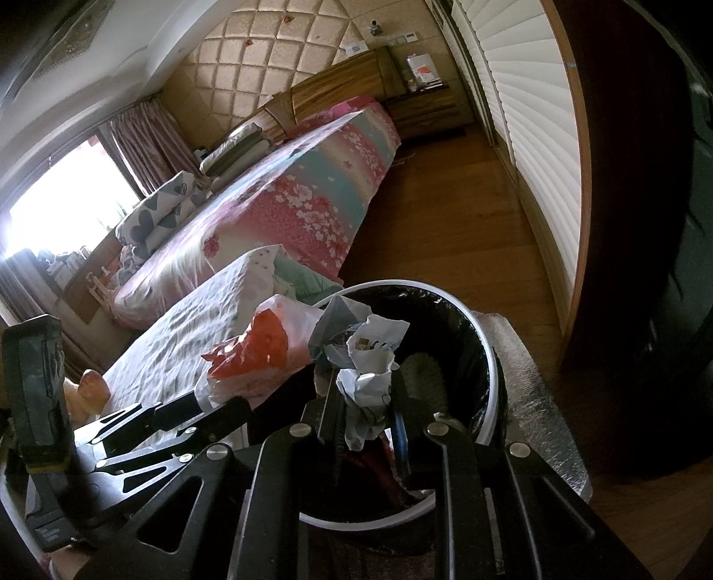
Work out how far the spot at x=257, y=123 is from the camera's viewpoint. I need it in inches. Tell me briefly.
About 84.8 inches.

Is the spot at x=565, y=289 more distant from the camera than 46 inches? True or false?
False

what's the gap in depth from the spot at x=224, y=450 to the spot at x=206, y=99
I need it in inches. Answer in a sentence.
It's 78.1 inches farther away.

